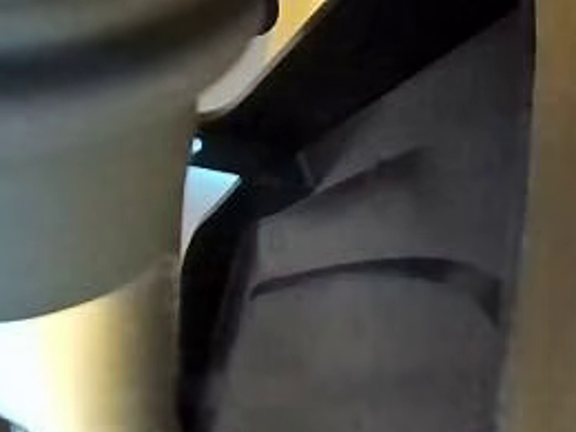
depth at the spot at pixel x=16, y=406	8.6cm
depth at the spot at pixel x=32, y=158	6.2cm
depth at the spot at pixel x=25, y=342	8.0cm
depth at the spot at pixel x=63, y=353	8.2cm
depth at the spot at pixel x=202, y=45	6.4cm
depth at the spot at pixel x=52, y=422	8.9cm
